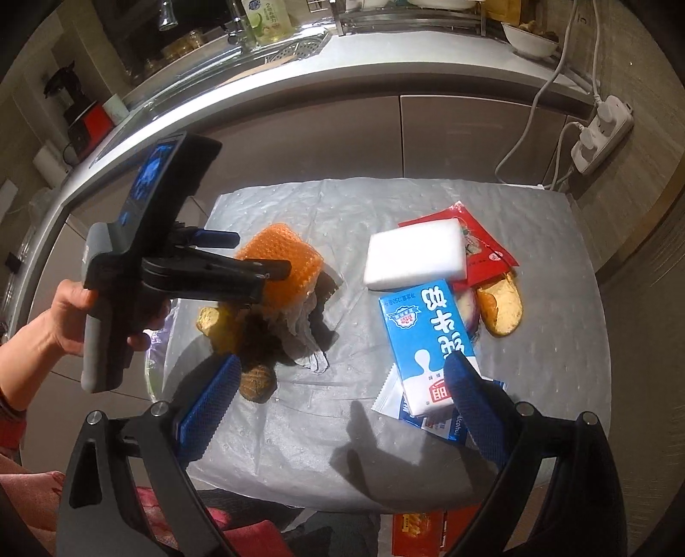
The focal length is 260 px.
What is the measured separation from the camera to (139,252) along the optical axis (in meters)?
0.122

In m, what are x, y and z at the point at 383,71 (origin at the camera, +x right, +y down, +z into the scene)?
(0.056, -0.278, 0.265)

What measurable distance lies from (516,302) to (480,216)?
5.01 inches

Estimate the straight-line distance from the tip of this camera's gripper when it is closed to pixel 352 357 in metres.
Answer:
0.125

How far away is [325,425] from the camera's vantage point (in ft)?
0.730

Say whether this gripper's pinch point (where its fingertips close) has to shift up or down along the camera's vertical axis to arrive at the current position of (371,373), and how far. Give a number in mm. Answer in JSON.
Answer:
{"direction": "down", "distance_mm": 50}

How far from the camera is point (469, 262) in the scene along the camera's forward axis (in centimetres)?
24.4

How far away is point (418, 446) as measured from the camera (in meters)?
0.198

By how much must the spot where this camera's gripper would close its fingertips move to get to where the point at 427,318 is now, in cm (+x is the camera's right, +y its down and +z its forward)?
(7.0, -0.6, 8.1)

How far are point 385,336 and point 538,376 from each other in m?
0.170

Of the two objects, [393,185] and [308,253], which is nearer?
[308,253]

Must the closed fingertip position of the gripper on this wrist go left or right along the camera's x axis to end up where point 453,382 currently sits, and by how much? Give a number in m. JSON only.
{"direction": "right", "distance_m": 0.047}

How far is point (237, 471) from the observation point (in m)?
0.209

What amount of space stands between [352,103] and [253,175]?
232 millimetres

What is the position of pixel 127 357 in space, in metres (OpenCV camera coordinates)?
(-0.172, 0.060, 0.154)

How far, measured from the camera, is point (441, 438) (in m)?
0.197

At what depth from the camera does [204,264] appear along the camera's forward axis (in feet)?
0.501

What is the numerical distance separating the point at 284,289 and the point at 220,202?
0.900ft

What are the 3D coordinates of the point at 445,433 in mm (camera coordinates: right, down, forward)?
(90, 132, 190)

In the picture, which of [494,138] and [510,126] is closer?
[510,126]

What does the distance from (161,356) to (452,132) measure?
74.3 cm

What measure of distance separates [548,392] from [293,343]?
273 mm

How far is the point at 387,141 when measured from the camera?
37.5 centimetres

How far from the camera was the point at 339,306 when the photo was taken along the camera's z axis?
0.276 meters

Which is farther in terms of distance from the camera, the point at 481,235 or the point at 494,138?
the point at 494,138

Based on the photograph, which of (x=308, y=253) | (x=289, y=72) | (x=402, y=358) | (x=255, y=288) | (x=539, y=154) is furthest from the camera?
(x=539, y=154)

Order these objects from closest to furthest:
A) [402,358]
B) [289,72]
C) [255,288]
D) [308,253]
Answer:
1. [255,288]
2. [402,358]
3. [308,253]
4. [289,72]
